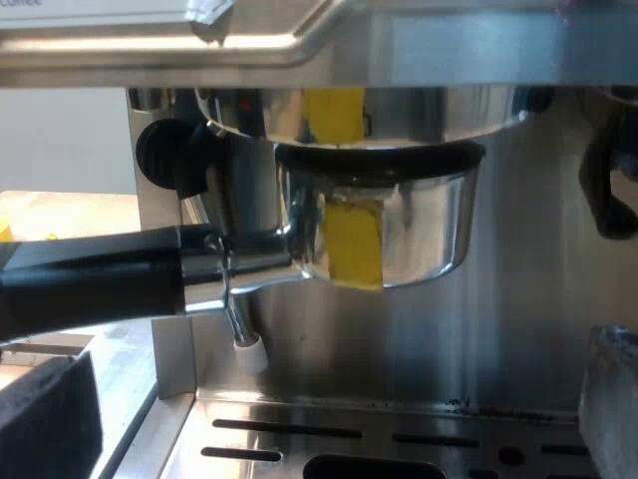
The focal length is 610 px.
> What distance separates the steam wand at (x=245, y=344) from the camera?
26.6 cm
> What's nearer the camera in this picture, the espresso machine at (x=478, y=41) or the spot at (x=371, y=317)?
the espresso machine at (x=478, y=41)
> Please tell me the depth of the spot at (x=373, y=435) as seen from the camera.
25.9 cm
